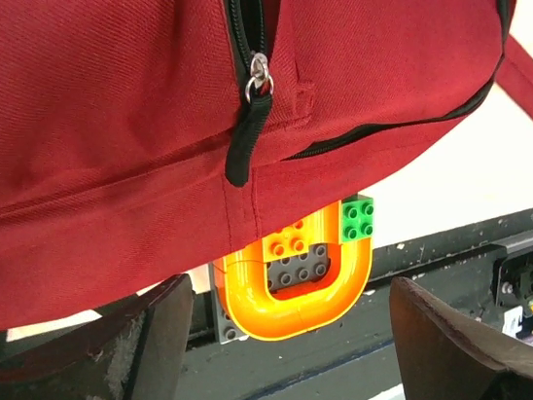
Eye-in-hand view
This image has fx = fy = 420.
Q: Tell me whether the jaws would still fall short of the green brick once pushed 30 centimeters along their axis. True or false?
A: False
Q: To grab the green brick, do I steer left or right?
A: right
